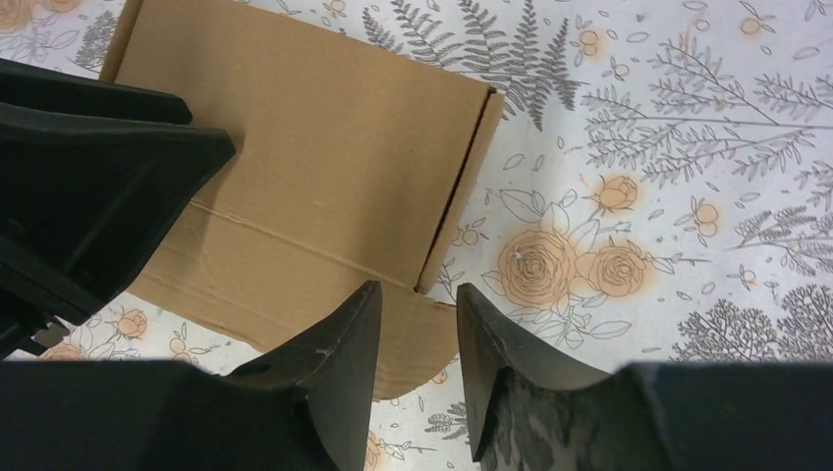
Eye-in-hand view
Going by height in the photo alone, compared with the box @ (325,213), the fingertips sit lower.
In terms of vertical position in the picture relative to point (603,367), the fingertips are further up.
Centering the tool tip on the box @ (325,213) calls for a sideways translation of 4 cm to the left.
